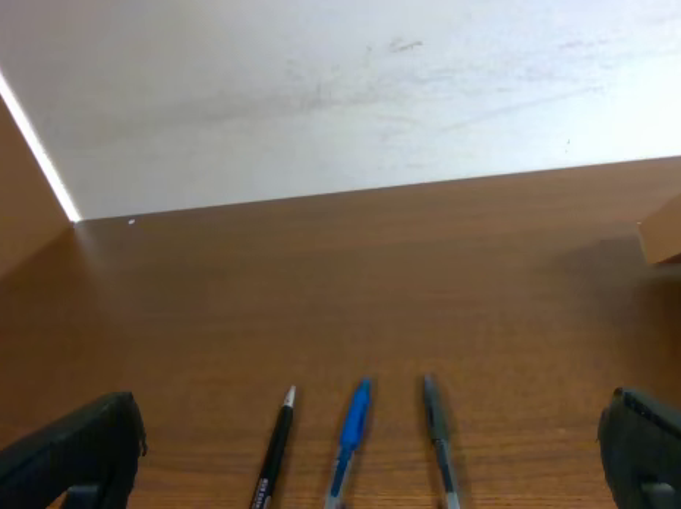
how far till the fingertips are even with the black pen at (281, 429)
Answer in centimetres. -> 14.7 cm forward.
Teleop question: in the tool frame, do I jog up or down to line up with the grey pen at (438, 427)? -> Move down.
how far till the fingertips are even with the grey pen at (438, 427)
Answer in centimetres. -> 13.3 cm forward.
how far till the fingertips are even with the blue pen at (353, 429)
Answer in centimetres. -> 13.8 cm forward.
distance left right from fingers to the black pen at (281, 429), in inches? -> About 2.4 in to the left, I think.
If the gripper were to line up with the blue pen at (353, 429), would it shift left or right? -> From what I can see, left.
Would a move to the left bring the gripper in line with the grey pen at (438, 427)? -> No
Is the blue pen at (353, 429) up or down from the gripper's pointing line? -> Move the gripper down.
